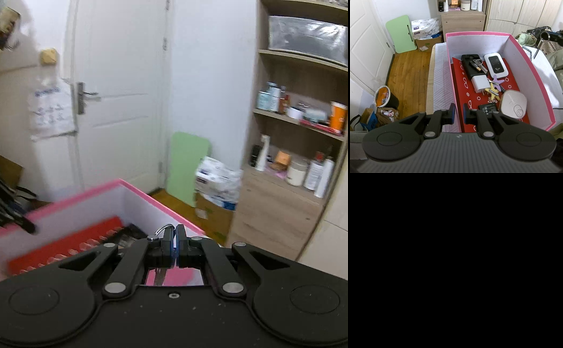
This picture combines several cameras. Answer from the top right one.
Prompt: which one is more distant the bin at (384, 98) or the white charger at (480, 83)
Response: the bin

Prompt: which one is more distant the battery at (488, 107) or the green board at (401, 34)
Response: the green board

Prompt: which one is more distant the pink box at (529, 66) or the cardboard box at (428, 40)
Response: the cardboard box

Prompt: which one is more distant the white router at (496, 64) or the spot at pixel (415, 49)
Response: the spot at pixel (415, 49)

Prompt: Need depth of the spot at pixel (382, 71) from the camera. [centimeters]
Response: 104.0 cm

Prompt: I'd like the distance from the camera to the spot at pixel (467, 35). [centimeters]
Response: 26.0 cm

